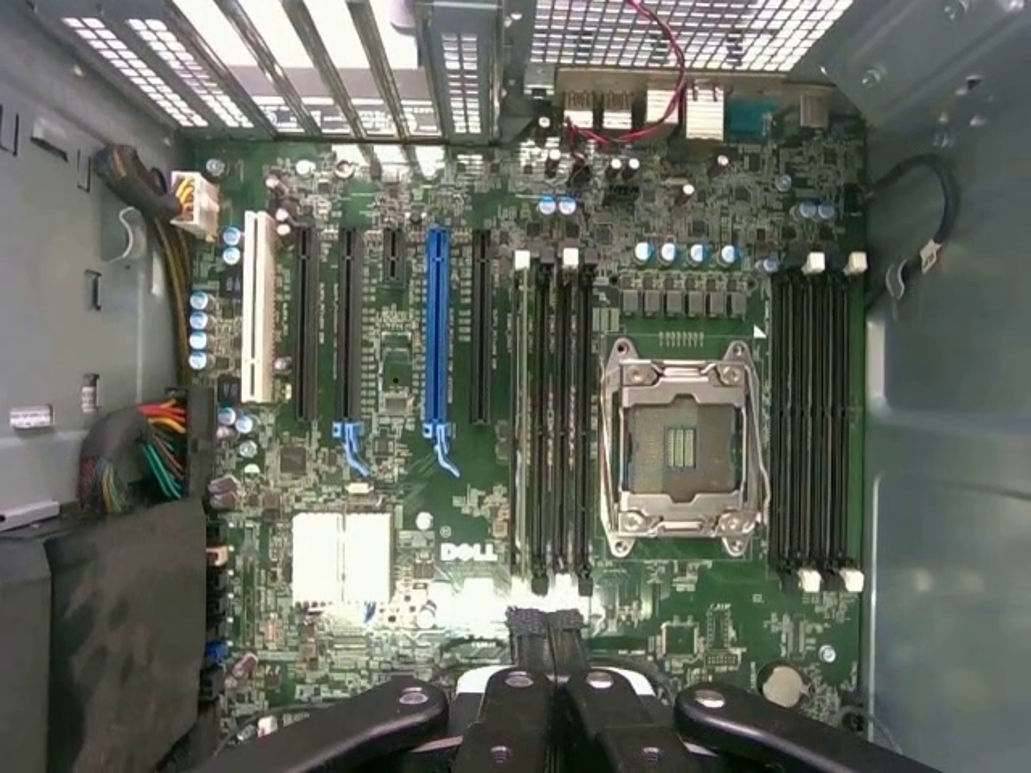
Q1. Is the well-lit motherboard at pixel (405, 371) positioned on the right or on the left of the slot covers at pixel (194, 73), as seen in the image?
A1. Right

Q2. Looking from the well-lit motherboard at pixel (405, 371) in the image, is the slot covers at pixel (194, 73) up or down?
A2. Up

Q3. Is the width of the heatsink over 3.3 cm? (yes/no)
A3. Yes

Q4. To reach the heatsink, which vertical direction in the picture must the well-lit motherboard at pixel (405, 371) travel?
A4. Down

